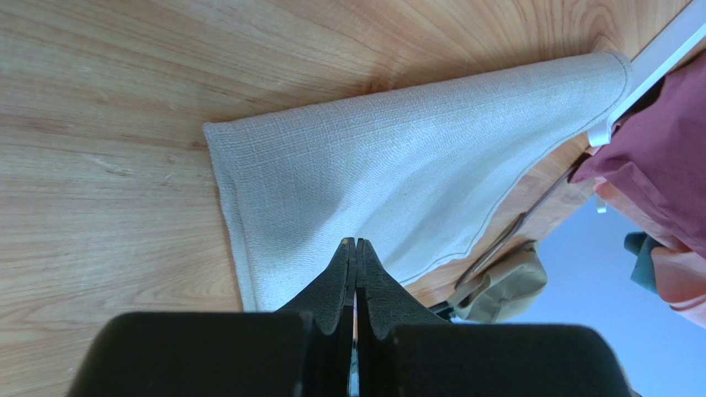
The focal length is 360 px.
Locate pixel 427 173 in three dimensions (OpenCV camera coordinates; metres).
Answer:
(0.037, -0.015, 0.190)

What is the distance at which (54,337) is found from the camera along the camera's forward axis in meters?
0.139

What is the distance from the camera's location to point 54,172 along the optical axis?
0.309ft

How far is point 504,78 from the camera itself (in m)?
0.173

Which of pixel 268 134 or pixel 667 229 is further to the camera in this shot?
pixel 667 229

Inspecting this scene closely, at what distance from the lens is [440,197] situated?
236 mm

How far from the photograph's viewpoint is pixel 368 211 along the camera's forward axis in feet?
0.607

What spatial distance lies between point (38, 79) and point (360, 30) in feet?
0.283

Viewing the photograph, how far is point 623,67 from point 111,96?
0.276 metres

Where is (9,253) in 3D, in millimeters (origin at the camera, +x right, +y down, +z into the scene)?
(-102, 15, 104)

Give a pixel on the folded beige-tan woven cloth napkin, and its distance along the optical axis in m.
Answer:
(397, 182), 0.180 m

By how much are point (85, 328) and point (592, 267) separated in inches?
34.60

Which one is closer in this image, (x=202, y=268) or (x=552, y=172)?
(x=202, y=268)

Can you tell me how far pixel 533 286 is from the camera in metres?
0.644

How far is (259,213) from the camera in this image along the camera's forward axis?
142 mm

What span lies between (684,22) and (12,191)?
39.9 cm

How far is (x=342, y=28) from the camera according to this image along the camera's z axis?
112mm

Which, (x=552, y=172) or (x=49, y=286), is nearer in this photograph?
(x=49, y=286)
